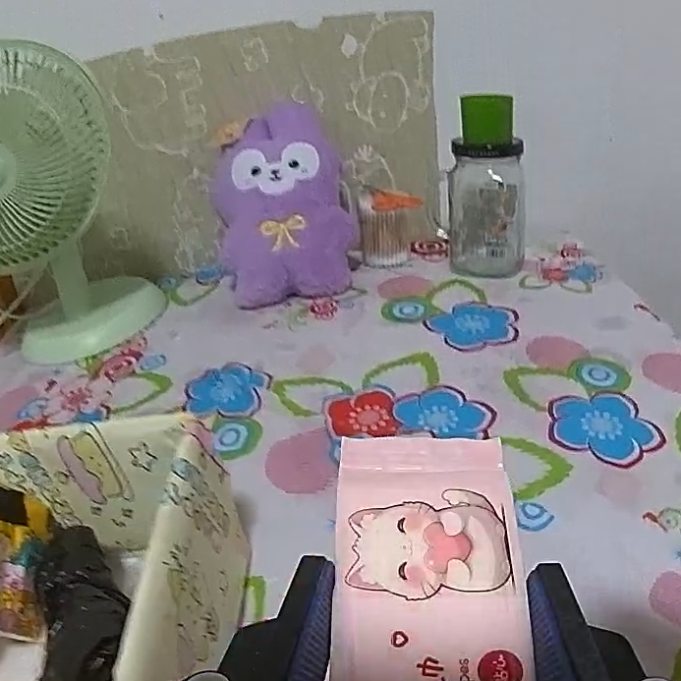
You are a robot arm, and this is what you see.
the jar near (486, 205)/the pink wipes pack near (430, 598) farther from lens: the jar
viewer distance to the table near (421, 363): 18.9 inches
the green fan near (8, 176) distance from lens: 14.8 inches
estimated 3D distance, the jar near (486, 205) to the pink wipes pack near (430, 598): 20.4 inches
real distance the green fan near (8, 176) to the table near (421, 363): 15.1 inches
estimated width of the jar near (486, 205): 3.0 inches
